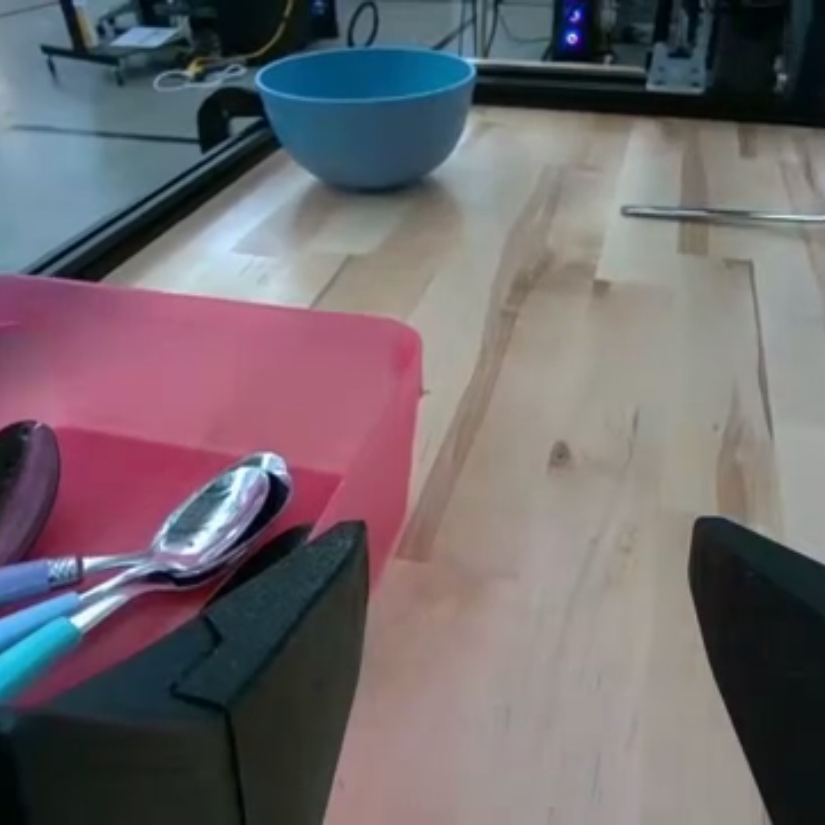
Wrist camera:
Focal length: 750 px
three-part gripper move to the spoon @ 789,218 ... Right by 201 mm, up by 14 mm, forward by 400 mm
